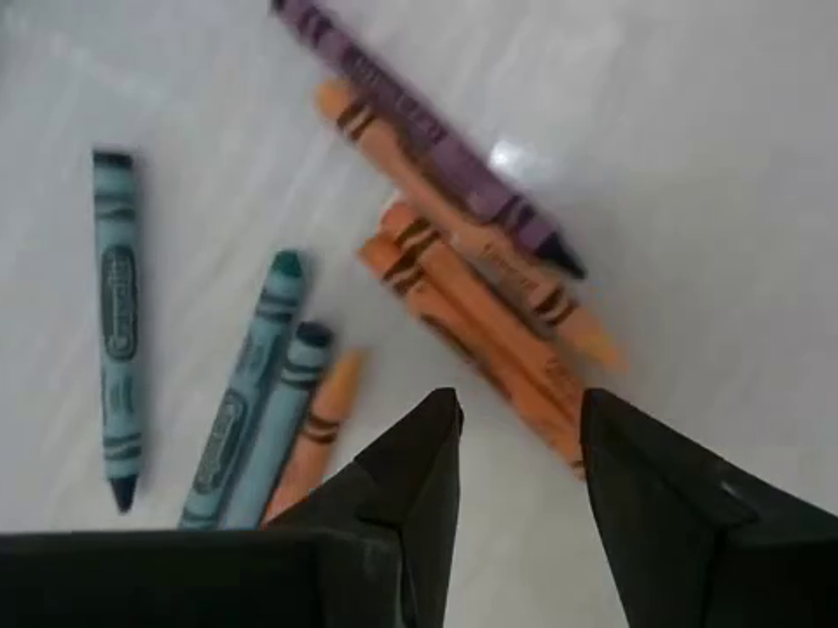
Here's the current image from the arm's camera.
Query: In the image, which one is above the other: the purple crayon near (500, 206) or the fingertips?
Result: The purple crayon near (500, 206).
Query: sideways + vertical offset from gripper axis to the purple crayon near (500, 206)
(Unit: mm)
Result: 3 mm to the left / 37 mm up.
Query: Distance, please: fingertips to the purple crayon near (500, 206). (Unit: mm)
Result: Approx. 43 mm.
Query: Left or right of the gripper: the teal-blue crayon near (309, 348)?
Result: Left.
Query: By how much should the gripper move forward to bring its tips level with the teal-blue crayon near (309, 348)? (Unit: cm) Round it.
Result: Approx. 2 cm.
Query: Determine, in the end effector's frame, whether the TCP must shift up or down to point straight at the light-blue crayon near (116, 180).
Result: Up.
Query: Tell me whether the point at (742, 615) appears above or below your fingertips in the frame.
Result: Below.
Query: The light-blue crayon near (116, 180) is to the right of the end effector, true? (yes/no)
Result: No.
